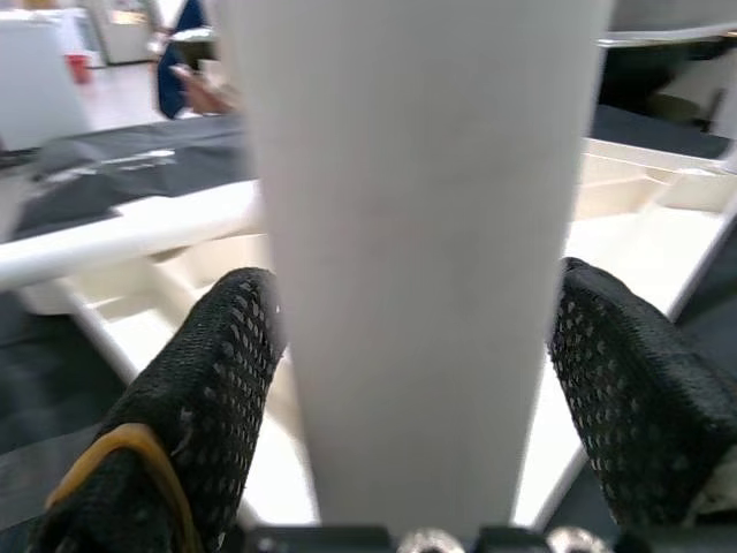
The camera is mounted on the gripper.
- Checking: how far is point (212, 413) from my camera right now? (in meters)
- 0.064 m
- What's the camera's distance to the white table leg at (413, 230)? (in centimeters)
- 5.9 cm
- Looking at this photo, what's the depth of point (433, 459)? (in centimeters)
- 7.3 cm
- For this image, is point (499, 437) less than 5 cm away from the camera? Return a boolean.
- false
